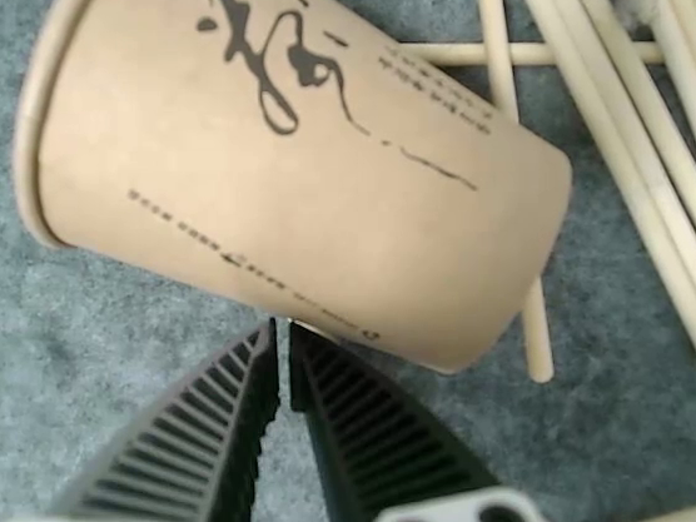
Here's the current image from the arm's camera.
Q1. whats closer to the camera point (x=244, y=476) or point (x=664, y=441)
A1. Point (x=244, y=476).

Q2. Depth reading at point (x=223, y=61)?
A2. Roughly 90 mm.

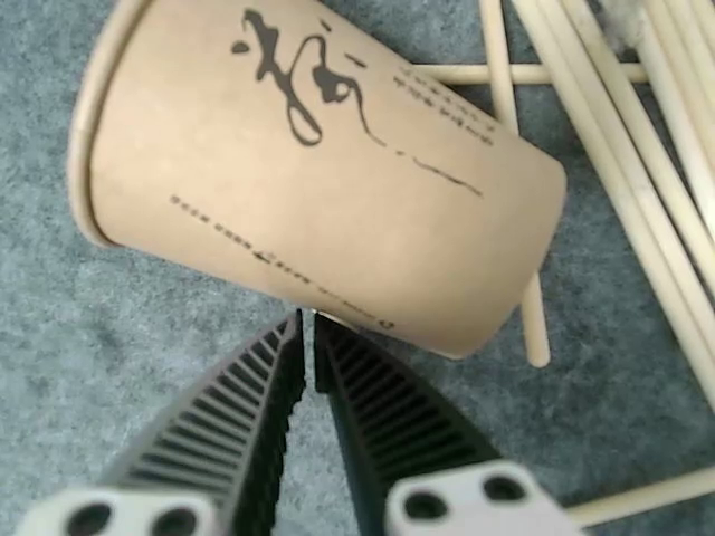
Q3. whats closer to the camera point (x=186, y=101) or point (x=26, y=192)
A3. Point (x=186, y=101).

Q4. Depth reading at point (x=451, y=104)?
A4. Roughly 100 mm.

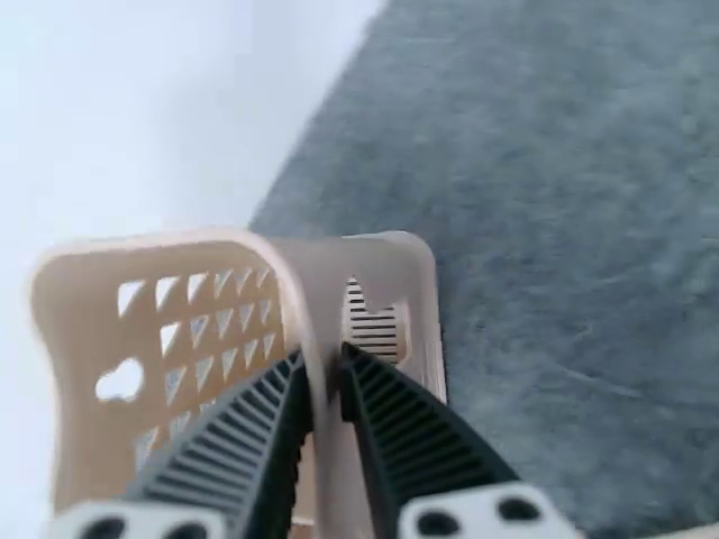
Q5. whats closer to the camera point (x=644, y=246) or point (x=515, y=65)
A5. Point (x=644, y=246).

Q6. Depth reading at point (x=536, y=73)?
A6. Roughly 267 mm.

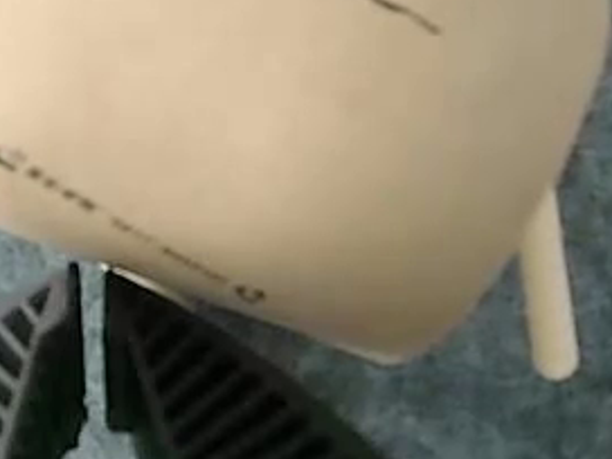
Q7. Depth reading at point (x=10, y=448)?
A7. Roughly 95 mm.

